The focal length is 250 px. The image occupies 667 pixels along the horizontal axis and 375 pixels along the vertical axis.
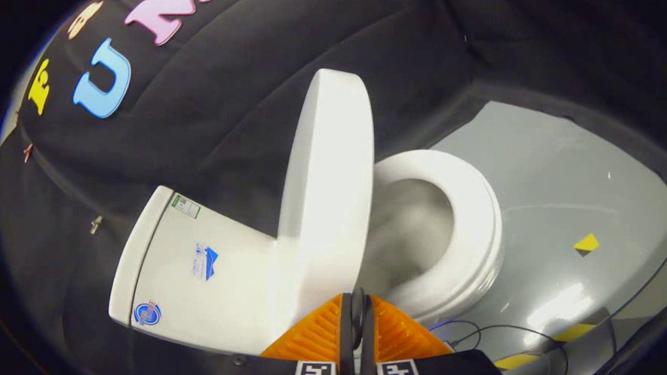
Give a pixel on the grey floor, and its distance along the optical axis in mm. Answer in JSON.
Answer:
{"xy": [566, 173], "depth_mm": 487}

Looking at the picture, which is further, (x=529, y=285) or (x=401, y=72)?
(x=401, y=72)

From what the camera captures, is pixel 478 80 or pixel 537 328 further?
pixel 478 80

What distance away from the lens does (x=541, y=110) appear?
2.060 feet

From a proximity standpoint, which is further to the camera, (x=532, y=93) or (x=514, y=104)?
(x=514, y=104)

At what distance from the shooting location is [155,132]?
69.7cm

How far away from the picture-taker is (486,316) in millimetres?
467

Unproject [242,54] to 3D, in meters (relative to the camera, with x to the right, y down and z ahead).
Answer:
(-0.285, -0.463, 0.609)

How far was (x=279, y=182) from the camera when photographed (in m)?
0.964

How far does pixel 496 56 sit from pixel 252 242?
1054 mm

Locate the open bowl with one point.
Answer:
[413, 233]

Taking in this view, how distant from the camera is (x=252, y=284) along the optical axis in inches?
16.60

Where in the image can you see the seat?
(469, 219)

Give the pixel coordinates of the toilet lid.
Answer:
(328,195)

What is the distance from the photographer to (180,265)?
351mm

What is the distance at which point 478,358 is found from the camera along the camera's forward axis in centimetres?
5.3

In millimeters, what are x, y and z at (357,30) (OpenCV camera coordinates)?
(61, -567, 620)

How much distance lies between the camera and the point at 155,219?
1.229 feet

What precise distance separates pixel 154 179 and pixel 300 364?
1.057 m

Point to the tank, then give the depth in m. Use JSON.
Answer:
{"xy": [199, 270], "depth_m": 0.370}

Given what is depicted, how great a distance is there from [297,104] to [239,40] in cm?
32.0

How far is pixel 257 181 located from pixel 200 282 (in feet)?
2.051
